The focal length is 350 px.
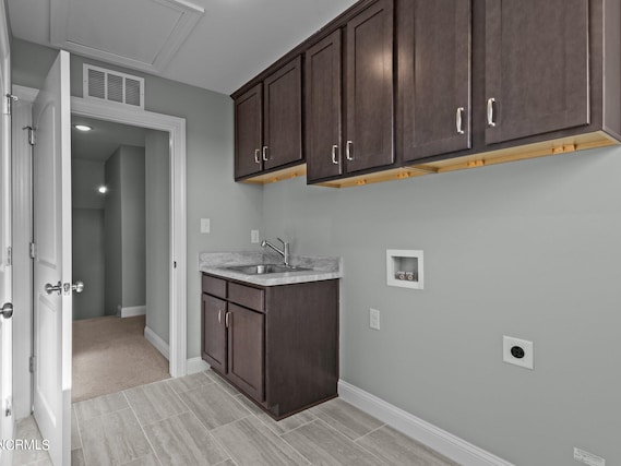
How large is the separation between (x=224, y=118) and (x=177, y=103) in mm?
420

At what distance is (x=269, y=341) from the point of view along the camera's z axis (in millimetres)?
2135

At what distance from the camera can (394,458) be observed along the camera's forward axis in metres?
1.81

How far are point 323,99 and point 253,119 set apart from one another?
34.8 inches

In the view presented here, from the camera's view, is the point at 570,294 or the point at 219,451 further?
the point at 219,451

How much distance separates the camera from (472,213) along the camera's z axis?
1759 millimetres

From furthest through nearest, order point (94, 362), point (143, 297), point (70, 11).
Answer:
point (143, 297)
point (94, 362)
point (70, 11)

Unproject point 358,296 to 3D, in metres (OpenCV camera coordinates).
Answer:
(0.32, 0.42, 2.36)

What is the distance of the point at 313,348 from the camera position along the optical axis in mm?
2345

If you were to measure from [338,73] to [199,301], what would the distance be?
2081 mm

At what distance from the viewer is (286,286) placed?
220 centimetres

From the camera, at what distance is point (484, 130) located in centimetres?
146

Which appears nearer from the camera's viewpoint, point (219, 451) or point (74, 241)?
point (219, 451)

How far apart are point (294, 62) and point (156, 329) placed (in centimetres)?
298

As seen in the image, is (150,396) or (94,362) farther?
(94,362)

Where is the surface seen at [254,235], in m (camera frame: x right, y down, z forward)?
(-0.52, 0.02, 3.25)

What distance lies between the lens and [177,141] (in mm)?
2850

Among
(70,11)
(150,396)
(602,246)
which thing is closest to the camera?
(602,246)

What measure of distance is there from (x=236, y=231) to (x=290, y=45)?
1.57 meters

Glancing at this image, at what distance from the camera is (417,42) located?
1.68 metres

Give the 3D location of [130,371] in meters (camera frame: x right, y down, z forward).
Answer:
(-1.54, 1.18, 2.98)

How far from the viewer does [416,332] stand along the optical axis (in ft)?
6.60

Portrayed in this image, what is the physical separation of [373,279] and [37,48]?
2.69m
